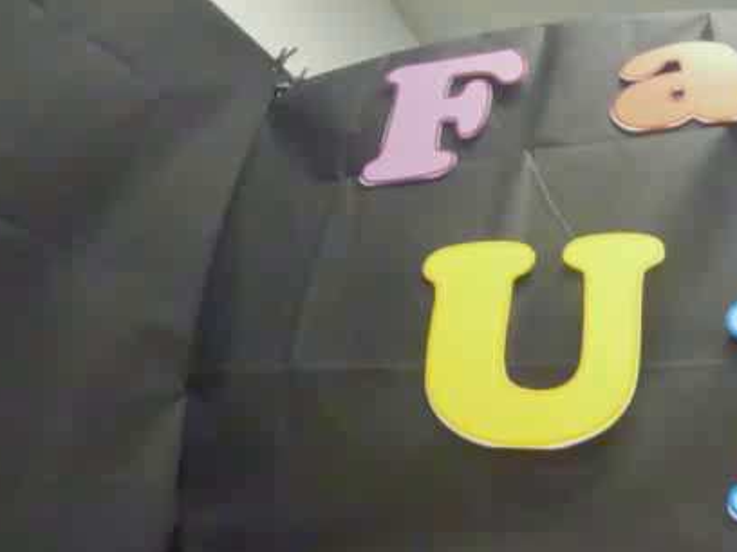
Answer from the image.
Distance of the point at x=410, y=78 from the lens in centimetres? Round it. 113
What's the depth to the point at x=371, y=365 in centimetres? Round it. 84
More than 100cm between the camera and the point at x=282, y=130? yep
